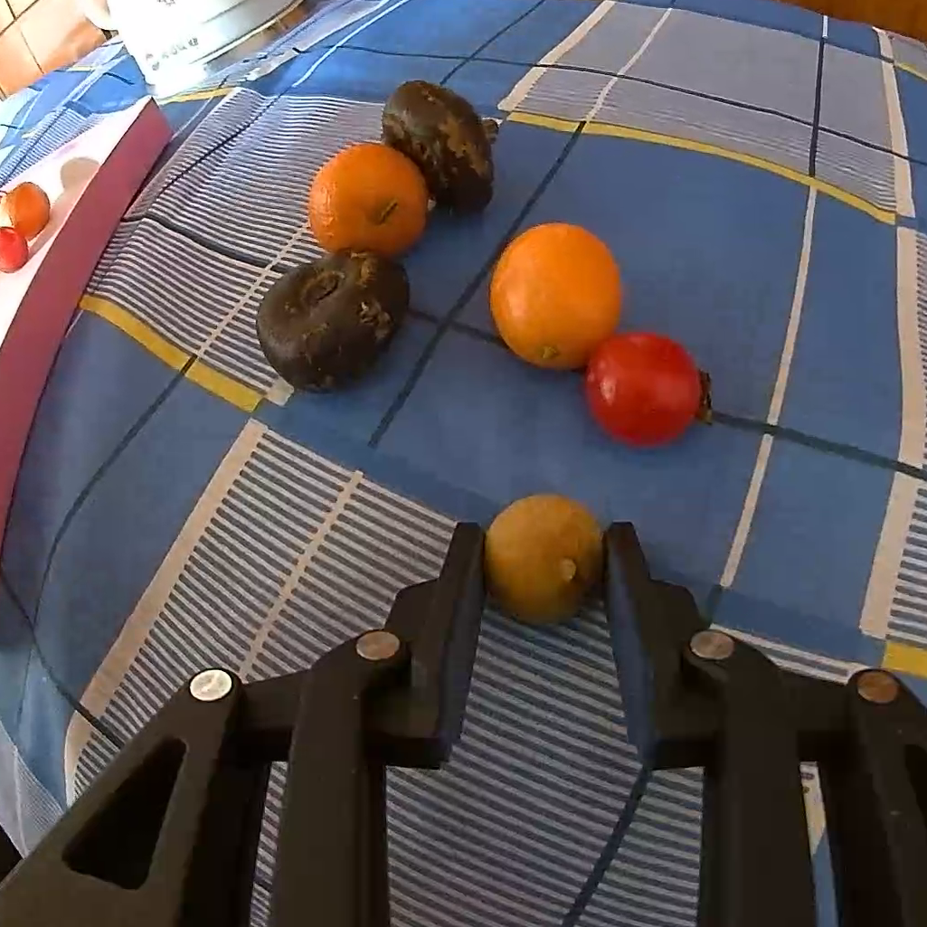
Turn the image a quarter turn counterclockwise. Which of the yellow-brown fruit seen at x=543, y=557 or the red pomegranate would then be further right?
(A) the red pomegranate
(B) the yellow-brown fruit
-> (B)
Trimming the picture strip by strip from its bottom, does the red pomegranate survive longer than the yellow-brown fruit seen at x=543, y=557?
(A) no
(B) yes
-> (B)
